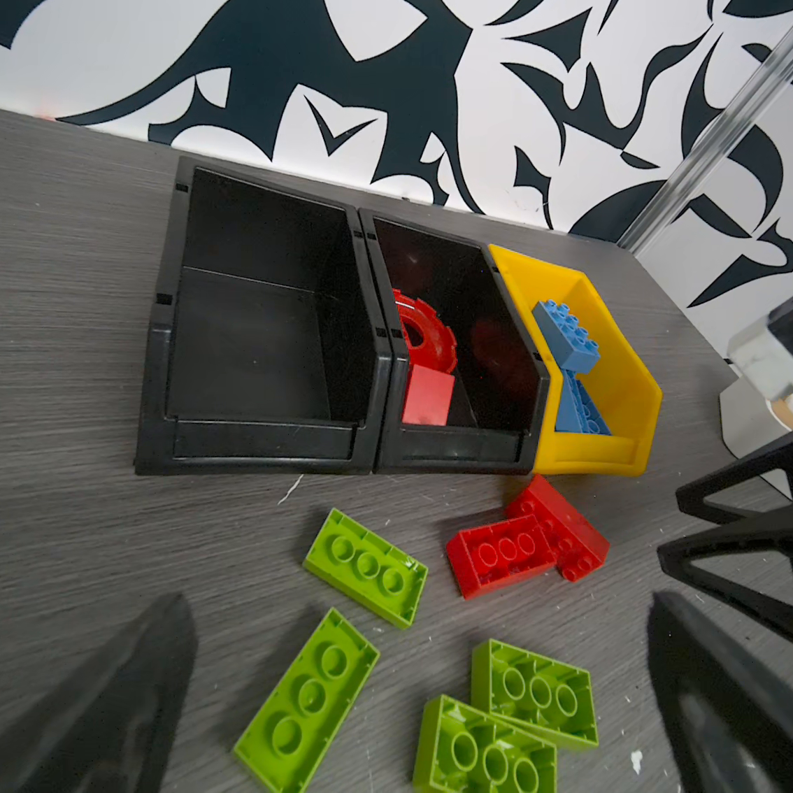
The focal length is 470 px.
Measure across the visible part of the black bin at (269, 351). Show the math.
Physical size ≈ 12.1 cm
Opposite edges: (150, 315), (389, 339)
Size in pixels = sqrt((389 - 150)^2 + (339 - 315)^2) = 240 px
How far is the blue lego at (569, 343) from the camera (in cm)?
38.7
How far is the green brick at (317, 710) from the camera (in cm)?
20.1
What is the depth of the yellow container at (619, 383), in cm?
41.2
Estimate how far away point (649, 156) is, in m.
0.757
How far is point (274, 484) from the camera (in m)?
0.275
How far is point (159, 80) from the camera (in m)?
0.436
